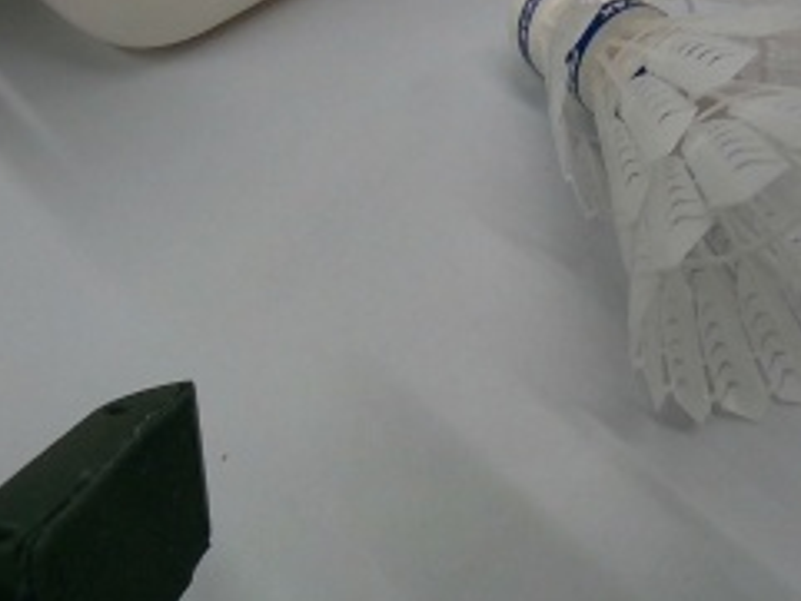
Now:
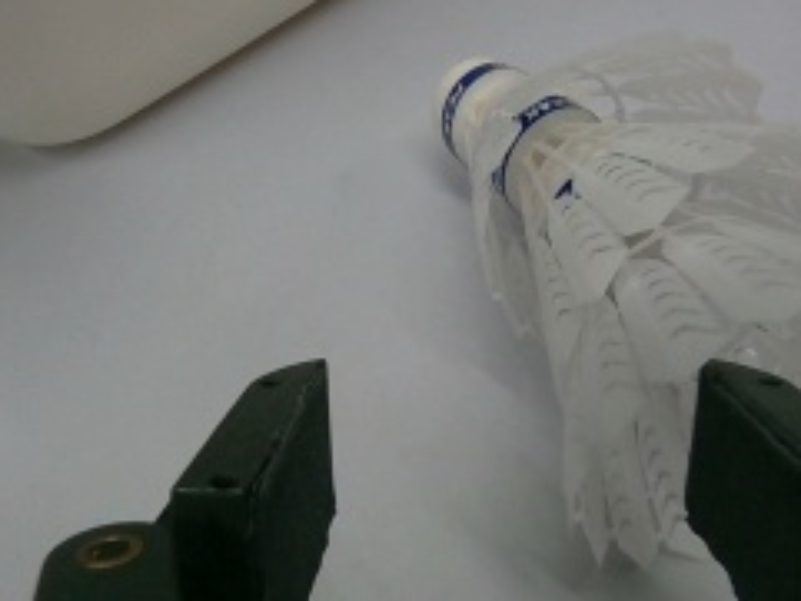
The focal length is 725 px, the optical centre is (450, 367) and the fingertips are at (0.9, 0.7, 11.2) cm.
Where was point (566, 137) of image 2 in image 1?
[639, 31]
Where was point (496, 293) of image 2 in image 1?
[568, 175]
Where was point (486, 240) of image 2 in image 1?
[559, 133]
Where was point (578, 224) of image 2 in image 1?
[648, 97]
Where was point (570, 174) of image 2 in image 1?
[642, 59]
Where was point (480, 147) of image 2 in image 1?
[555, 47]
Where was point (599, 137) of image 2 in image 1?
[671, 26]
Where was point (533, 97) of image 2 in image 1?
out of view
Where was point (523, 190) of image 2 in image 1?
[596, 84]
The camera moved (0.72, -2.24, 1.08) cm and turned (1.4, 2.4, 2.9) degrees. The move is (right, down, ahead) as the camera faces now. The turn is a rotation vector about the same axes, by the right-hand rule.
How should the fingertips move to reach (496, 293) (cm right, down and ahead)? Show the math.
In image 1: (568, 175)
Lens distortion: small
Without the rotation = (568, 175) rotated by (-1.4, -2.4, -2.9) degrees = (527, 190)
Shift in y = 190 - 293 = -103 px
Pixels from centre = 190 - 367 = -177 px
Depth = (focal length * move down - pixels from centre * move ahead) / shift = (725 * (-2.24) - (-177) * 1.08) / (-103) = (-1624 - (-191.16)) / (-103) = -1432.84 / (-103) = 13.9 cm
Right of the camera = (x - centre x) * depth / focal length = (496 - 450) * 13.9 / 725 = 0.9 cm
Down from the camera = (y - centre y) * depth / focal length = (293 - 367) * 13.9 / 725 = -1.4 cm
Offset = (right, down, depth) - fingertips = (0.9, -1.4, 13.9) - (0.9, 0.7, 11.2) = (0.0, -2.1, 2.7) cm
Between the fingers? no
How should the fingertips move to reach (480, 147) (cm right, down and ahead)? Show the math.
In image 1: (555, 47)
Lens distortion: small
Without the rotation = (555, 47) rotated by (-1.4, -2.4, -2.9) degrees = (508, 65)
Shift in y = 65 - 147 = -82 px
Pixels from centre = 65 - 367 = -302 px
Depth = (focal length * move down - pixels from centre * move ahead) / shift = (725 * (-2.24) - (-302) * 1.08) / (-82) = (-1624 - (-326.16)) / (-82) = -1297.84 / (-82) = 15.8 cm
Right of the camera = (x - centre x) * depth / focal length = (480 - 450) * 15.8 / 725 = 0.7 cm
Down from the camera = (y - centre y) * depth / focal length = (147 - 367) * 15.8 / 725 = -4.8 cm
Offset = (right, down, depth) - fingertips = (0.7, -4.8, 15.8) - (0.9, 0.7, 11.2) = (-0.2, -5.5, 4.6) cm
Between the fingers? no
